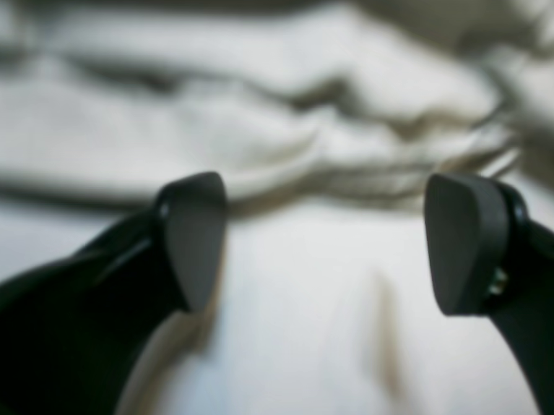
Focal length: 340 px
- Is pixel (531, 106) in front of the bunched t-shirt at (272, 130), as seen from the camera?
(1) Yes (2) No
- (2)
